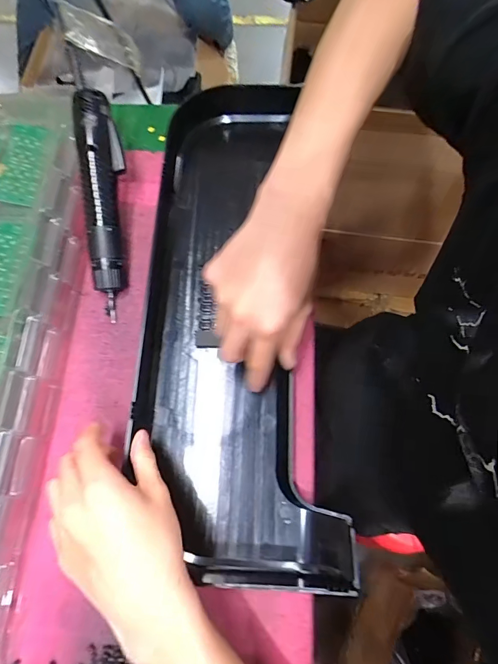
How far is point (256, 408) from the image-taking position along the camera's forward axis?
36.2 centimetres

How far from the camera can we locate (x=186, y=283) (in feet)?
1.327

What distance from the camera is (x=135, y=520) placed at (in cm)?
25.1

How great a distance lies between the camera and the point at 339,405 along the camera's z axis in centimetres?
55.4

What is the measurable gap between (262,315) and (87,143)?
257mm

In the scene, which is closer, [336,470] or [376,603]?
[336,470]

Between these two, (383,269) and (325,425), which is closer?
(325,425)

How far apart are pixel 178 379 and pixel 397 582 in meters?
0.814

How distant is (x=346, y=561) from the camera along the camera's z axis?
0.306 m

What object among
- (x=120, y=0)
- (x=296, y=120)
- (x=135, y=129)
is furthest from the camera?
(x=120, y=0)

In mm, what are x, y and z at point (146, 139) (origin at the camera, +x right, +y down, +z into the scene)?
(-127, -239, 476)

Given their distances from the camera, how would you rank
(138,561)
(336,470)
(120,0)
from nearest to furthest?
(138,561) → (336,470) → (120,0)

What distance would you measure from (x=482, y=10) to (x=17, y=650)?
58.3 cm

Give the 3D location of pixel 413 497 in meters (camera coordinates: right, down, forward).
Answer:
(0.219, 0.221, 0.511)

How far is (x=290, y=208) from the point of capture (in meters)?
0.272

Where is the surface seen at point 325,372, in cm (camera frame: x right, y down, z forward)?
(11.1, 5.9, 55.6)

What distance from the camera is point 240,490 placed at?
339 mm

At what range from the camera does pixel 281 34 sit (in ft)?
5.161

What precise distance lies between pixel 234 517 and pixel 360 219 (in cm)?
54.2

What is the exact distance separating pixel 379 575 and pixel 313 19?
122.4cm

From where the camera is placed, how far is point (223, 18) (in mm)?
1210

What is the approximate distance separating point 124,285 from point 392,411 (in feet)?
1.317

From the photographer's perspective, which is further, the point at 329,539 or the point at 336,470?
the point at 336,470
